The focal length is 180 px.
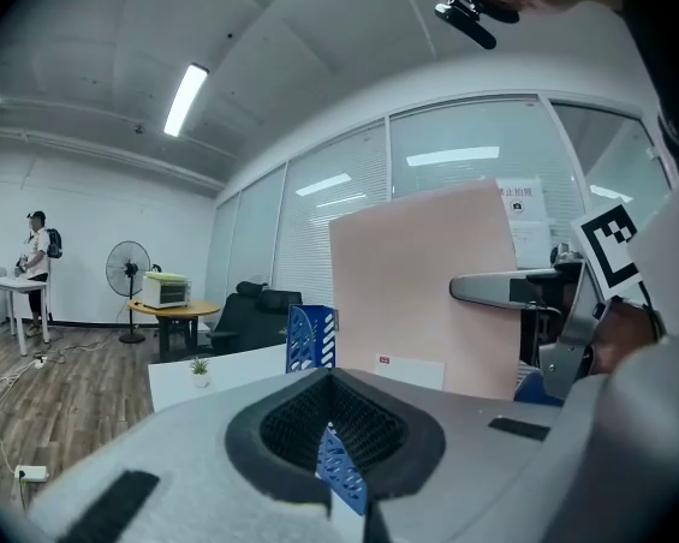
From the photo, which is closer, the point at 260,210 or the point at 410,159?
the point at 410,159

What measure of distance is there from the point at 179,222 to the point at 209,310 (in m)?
2.323

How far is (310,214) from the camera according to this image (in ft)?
4.788

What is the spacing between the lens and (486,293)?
0.463 ft

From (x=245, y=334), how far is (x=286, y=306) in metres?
0.376

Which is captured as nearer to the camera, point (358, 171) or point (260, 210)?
point (358, 171)

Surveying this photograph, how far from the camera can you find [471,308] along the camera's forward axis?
16.2 centimetres

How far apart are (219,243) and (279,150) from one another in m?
1.767

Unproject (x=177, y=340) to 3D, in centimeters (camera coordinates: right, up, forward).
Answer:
(-234.3, -99.5, 194.2)

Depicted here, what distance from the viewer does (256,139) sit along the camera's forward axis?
2451mm

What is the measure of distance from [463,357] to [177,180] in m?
4.358

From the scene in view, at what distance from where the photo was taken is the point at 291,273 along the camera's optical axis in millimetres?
1495

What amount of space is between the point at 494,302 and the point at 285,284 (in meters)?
1.515

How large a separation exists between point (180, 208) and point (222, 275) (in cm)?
176.1

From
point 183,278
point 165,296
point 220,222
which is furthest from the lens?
point 220,222

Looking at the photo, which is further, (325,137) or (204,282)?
(204,282)

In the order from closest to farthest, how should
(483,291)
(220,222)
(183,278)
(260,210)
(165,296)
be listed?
1. (483,291)
2. (165,296)
3. (183,278)
4. (260,210)
5. (220,222)

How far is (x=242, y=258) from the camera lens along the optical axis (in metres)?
2.058

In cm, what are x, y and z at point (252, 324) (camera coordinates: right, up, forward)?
(-63.7, -39.5, 121.4)

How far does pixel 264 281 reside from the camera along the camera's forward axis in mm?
1694

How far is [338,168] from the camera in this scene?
1.363 m

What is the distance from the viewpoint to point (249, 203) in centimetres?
217.3

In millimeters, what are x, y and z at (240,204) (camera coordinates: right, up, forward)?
(-1418, 988, 2338)
